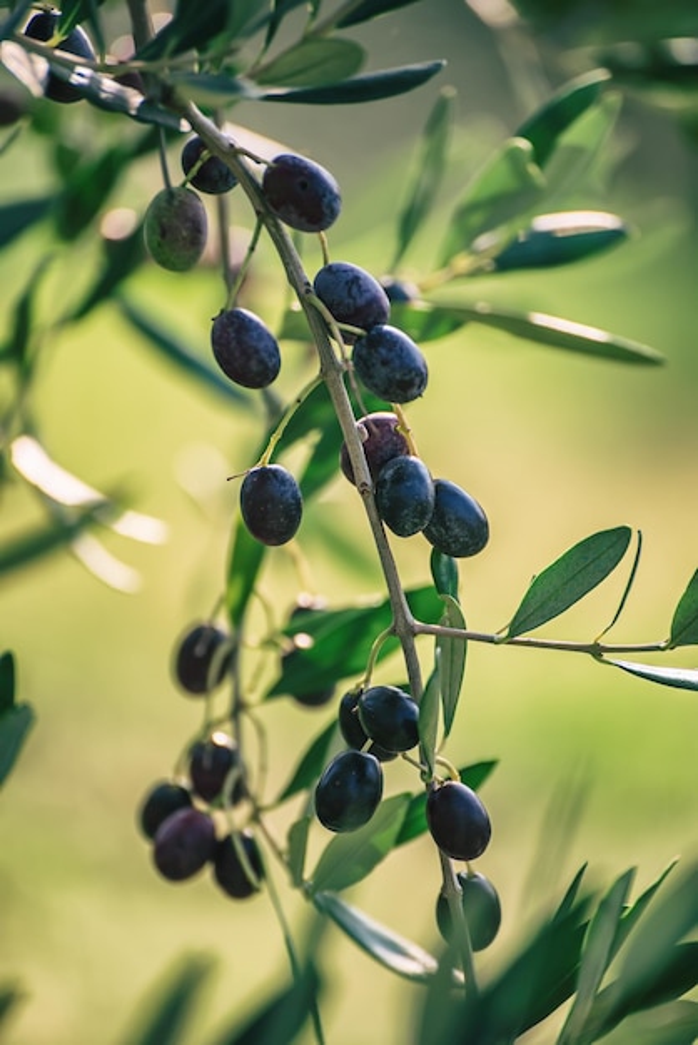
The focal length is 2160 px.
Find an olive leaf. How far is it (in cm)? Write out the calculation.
Position in the image: (378, 938)
Edges: (314, 895), (433, 975)
Apparent span = √((433 − 314)² + (975 − 895)²) = 143 px
Physical span ≈ 3.2 cm
Distance = focal length × physical span ÷ apparent span = 2160 × 3.2 ÷ 143 = 48.3 cm
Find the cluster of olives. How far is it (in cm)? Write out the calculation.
Position in the image: (202, 788)
Edges: (199, 625), (229, 895)
Apparent span = √((229 − 199)² + (895 − 625)²) = 272 px
Physical span ≈ 6.8 cm
Distance = focal length × physical span ÷ apparent span = 2160 × 6.8 ÷ 272 = 54.0 cm
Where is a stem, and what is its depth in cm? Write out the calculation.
Position in the image: (538, 645)
Edges: (414, 631), (665, 651)
Apparent span = √((665 − 414)² + (651 − 631)²) = 252 px
Physical span ≈ 5.0 cm
Distance = focal length × physical span ÷ apparent span = 2160 × 5.0 ÷ 252 = 42.9 cm
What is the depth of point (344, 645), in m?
0.516
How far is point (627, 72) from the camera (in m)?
0.668
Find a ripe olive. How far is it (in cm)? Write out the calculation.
Position in the image: (176, 229)
Edges: (176, 186), (176, 271)
Apparent span = 271 − 186 = 85 px
Physical span ≈ 1.8 cm
Distance = focal length × physical span ÷ apparent span = 2160 × 1.8 ÷ 85 = 45.7 cm
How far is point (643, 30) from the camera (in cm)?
64.5
